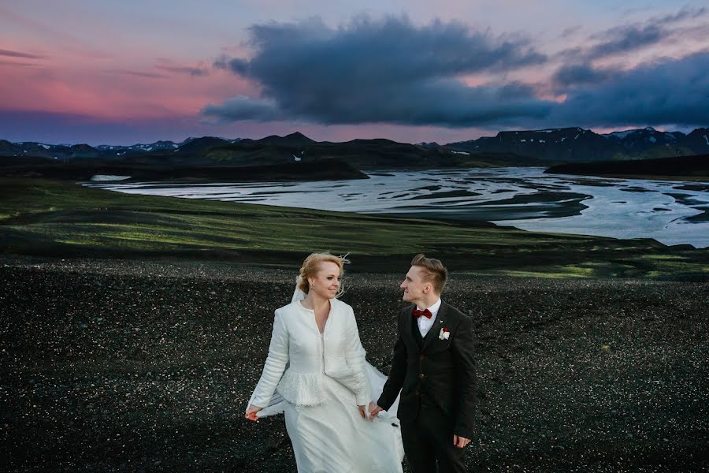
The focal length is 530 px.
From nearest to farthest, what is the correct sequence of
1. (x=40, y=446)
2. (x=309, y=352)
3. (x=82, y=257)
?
(x=309, y=352), (x=40, y=446), (x=82, y=257)

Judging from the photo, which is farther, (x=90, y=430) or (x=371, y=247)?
(x=371, y=247)

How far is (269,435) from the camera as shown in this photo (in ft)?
33.2

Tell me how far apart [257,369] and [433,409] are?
28.3 ft

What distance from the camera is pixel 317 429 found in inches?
243

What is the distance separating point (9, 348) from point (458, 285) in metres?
15.6

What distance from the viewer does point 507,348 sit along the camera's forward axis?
1531 centimetres

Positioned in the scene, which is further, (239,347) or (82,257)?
(82,257)

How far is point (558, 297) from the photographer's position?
65.1 ft

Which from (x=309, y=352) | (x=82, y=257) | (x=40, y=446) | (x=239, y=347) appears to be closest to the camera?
(x=309, y=352)

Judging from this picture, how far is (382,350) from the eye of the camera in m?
15.3

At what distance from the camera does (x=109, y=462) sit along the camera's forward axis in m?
9.27

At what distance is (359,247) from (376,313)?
15498 millimetres

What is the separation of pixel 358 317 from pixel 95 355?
7897mm

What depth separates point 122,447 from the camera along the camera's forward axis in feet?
32.3

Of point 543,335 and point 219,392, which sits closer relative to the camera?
point 219,392

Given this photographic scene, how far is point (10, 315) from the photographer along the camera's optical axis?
49.5 feet

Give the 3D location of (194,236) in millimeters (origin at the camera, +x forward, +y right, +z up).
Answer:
(31000, -9391, -23)

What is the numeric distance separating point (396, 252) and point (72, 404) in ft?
75.0

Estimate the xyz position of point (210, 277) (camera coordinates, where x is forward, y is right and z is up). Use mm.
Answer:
(18984, -5183, -1491)

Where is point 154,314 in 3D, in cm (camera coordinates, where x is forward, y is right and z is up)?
(1609, -613, -237)

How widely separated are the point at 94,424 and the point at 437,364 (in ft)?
27.2

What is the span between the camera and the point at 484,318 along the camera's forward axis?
58.5 feet
